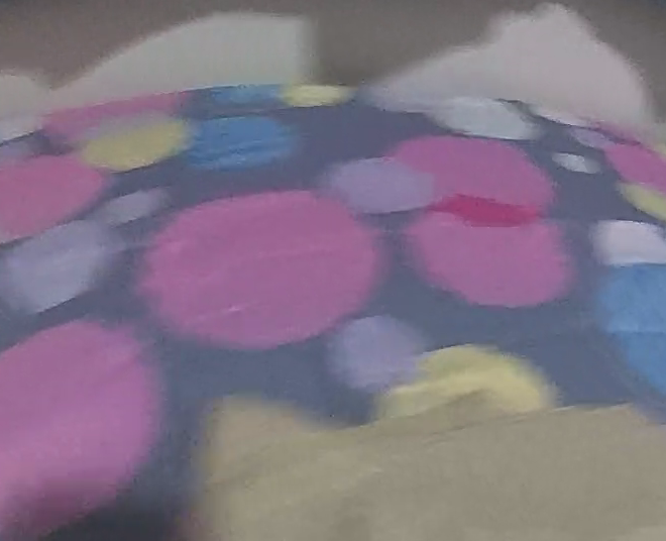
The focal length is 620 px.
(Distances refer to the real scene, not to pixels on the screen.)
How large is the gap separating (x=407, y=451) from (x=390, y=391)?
4.0 centimetres

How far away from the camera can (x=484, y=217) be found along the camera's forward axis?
1.475 ft

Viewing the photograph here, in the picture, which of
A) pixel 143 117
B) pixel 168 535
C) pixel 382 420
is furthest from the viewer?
pixel 143 117

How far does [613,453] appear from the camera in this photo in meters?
0.28

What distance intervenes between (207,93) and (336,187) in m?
0.22

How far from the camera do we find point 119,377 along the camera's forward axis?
0.31 m

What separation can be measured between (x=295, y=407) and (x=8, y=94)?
508 millimetres

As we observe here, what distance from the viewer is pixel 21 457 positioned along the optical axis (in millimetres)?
268

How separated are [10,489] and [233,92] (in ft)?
1.46

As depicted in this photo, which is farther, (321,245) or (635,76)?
(635,76)

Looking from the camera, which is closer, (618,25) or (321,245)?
(321,245)

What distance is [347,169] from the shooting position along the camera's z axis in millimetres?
490

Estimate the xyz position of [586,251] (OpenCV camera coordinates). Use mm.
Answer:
(185, -20, 430)

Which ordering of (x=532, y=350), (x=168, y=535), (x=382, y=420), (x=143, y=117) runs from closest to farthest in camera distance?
(x=168, y=535) → (x=382, y=420) → (x=532, y=350) → (x=143, y=117)

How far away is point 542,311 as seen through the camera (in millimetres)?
374

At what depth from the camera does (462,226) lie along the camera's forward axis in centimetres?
43.8

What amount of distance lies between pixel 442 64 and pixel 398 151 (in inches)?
7.97

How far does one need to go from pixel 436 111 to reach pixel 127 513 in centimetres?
48.7

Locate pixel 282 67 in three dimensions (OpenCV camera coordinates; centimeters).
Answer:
(-5.8, -22.0, 63.6)

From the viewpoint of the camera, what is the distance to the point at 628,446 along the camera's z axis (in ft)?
0.94

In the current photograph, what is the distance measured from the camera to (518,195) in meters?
0.48

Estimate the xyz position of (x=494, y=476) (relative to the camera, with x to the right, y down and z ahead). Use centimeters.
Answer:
(7.6, 9.6, 27.1)

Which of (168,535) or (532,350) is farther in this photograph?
(532,350)
